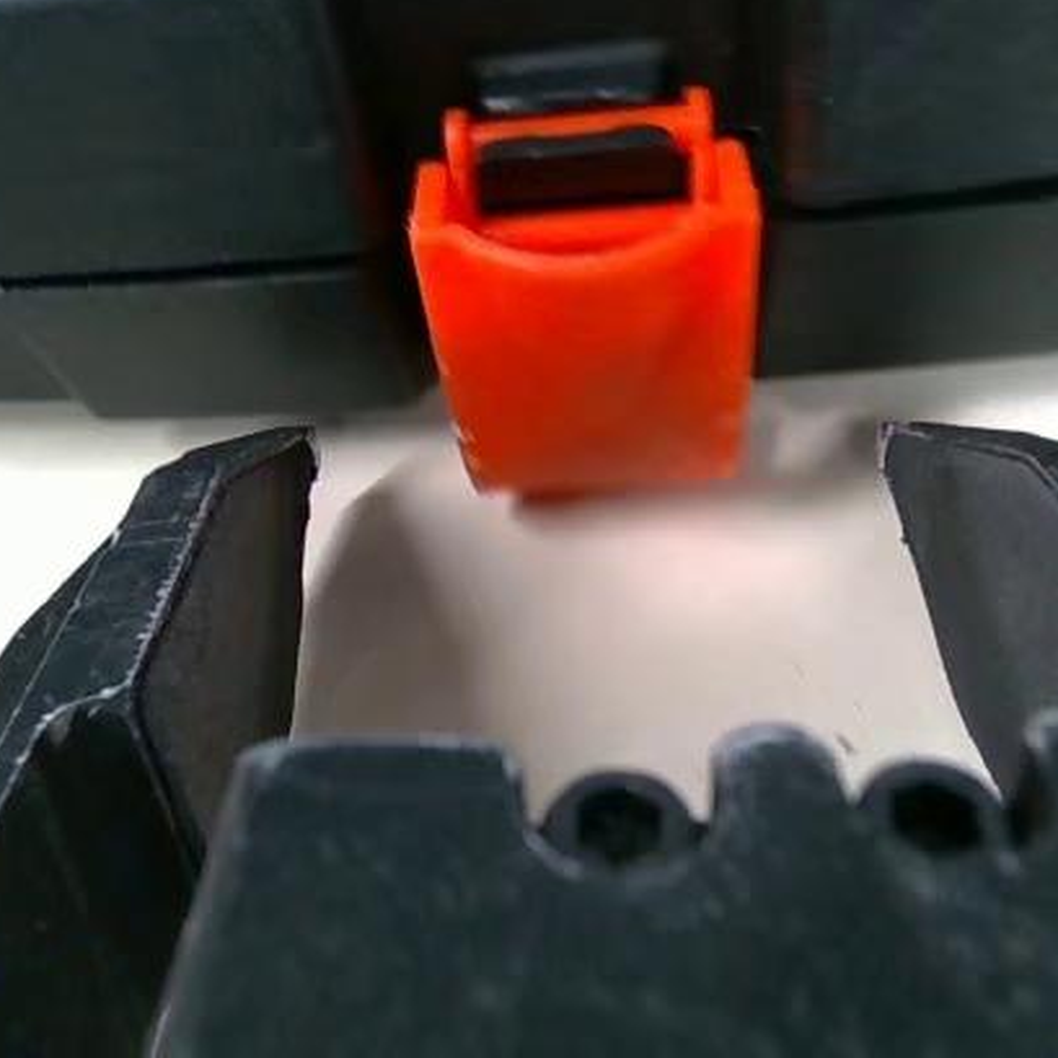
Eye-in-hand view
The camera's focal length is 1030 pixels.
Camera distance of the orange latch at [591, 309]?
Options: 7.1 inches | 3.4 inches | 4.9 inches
3.4 inches

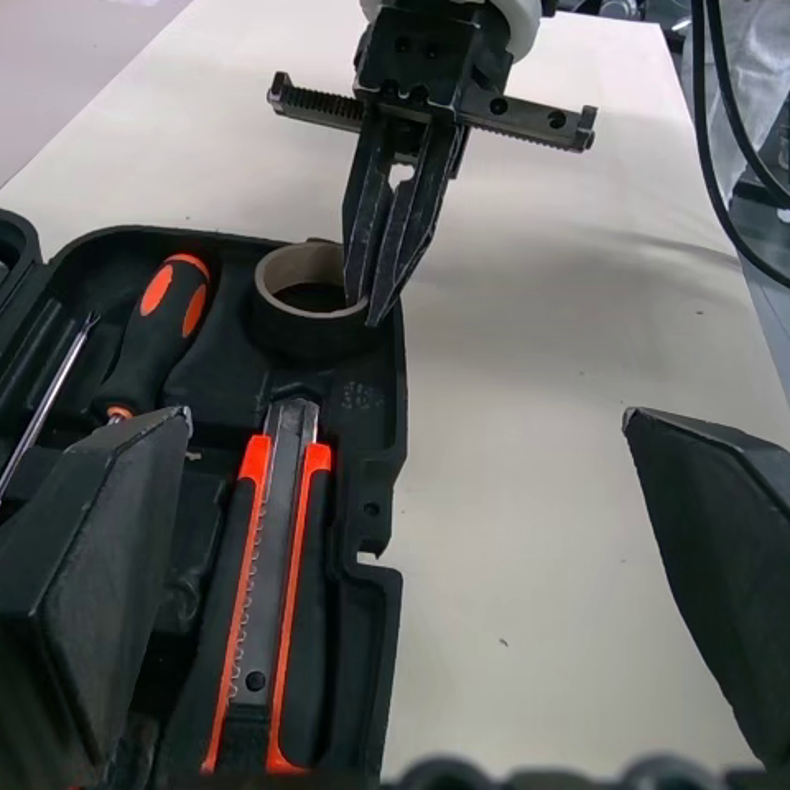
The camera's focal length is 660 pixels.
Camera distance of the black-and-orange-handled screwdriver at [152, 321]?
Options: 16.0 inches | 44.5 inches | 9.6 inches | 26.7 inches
9.6 inches

